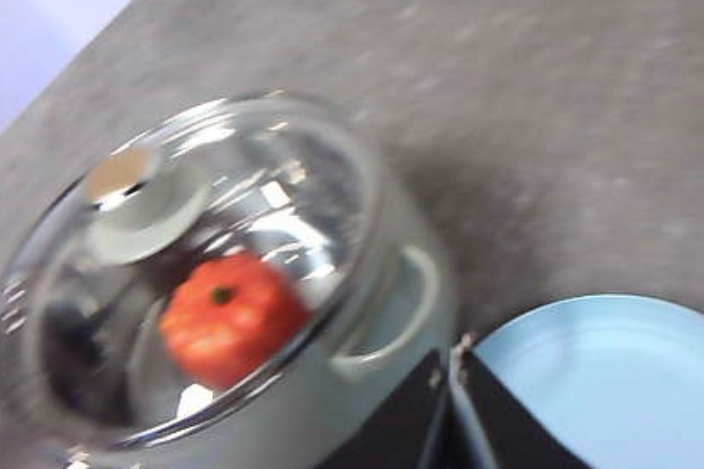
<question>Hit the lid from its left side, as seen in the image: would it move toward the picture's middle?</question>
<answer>yes</answer>
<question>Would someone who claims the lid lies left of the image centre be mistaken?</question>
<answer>no</answer>
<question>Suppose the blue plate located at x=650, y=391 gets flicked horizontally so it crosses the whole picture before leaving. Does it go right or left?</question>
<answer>left</answer>
